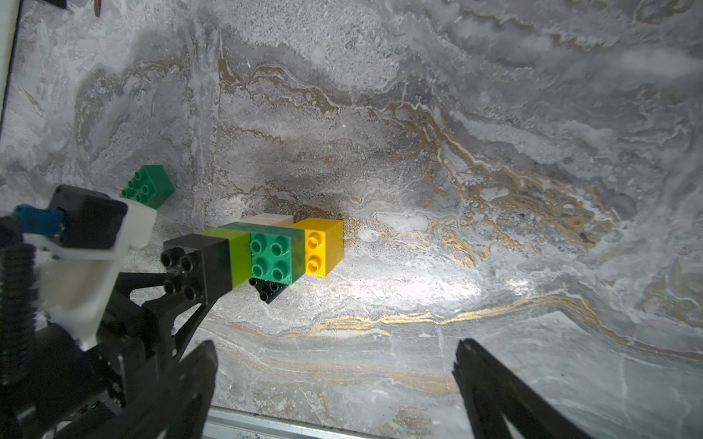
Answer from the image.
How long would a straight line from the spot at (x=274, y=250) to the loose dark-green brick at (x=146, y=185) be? Around 18.6 cm
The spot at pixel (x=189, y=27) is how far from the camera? Around 23.1 cm
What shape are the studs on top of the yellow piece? Round, like short cylinders
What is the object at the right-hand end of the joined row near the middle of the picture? It is a yellow toy building brick.
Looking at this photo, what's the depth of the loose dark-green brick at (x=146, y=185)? Around 25.2 cm
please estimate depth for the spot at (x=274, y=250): Around 16.2 cm
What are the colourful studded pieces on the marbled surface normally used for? They are normally snapped together to build toy models.
